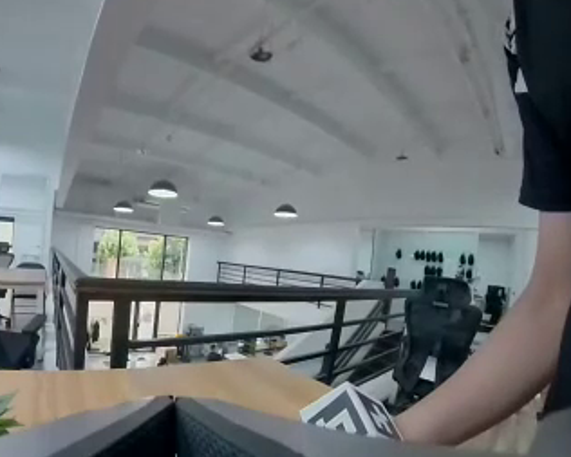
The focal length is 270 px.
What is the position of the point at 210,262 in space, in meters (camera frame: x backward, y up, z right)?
(-7.045, -0.898, -1.932)

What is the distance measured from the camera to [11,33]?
1884mm

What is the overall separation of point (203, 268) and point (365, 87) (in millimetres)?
5382

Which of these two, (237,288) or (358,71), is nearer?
(237,288)

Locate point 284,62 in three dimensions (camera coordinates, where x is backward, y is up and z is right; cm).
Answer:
(-353.9, 218.0, 11.1)

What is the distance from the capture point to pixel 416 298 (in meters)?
2.070

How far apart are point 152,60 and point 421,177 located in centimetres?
544.2

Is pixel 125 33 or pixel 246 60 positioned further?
pixel 246 60

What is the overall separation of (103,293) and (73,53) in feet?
12.588

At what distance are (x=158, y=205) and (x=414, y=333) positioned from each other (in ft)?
19.059

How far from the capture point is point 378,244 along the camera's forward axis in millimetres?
6655

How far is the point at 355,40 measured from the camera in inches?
120.61

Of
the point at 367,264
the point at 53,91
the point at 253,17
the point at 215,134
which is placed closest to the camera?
the point at 253,17

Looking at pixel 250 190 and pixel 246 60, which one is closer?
pixel 246 60

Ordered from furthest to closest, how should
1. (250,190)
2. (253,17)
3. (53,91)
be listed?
(250,190)
(53,91)
(253,17)

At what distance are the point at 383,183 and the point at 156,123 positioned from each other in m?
4.791

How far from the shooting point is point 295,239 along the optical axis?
6.864m

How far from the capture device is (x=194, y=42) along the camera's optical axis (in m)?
3.026

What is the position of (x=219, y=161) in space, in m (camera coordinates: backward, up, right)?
(-6.326, 1.595, -1.465)

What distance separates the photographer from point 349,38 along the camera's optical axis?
303.0 cm

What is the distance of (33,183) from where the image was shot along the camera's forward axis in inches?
143.59

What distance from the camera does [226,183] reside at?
7112 mm

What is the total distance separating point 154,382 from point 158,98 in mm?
4572
